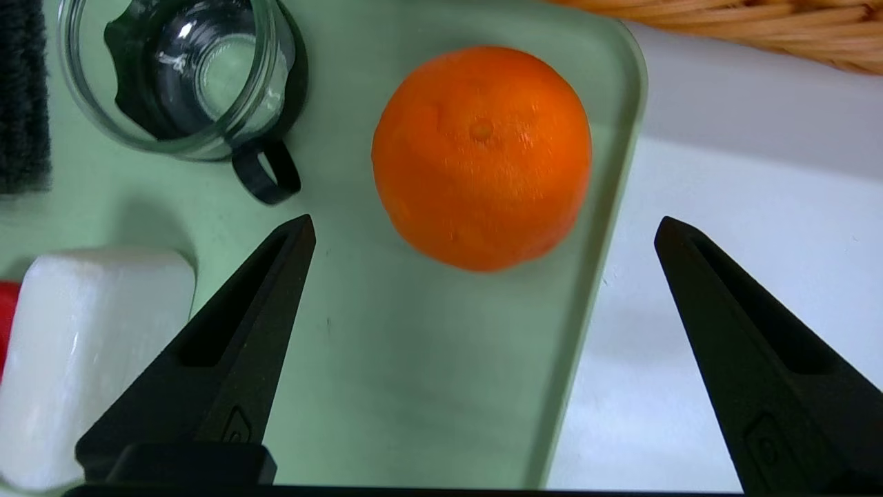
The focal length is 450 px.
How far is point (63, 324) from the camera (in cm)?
15.3
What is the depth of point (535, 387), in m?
0.20
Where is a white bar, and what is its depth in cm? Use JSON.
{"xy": [89, 345], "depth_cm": 15.7}
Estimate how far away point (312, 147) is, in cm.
20.6
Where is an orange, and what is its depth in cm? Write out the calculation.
Location: (483, 152)
Endpoints: (456, 51), (510, 266)
Size in pixels = sqrt((510 - 456)^2 + (266 - 51)^2) = 222 px
True size: about 6.7 cm
Distance = focal length * true size / size in pixels = 450 * 6.7 / 222 = 13.6 cm
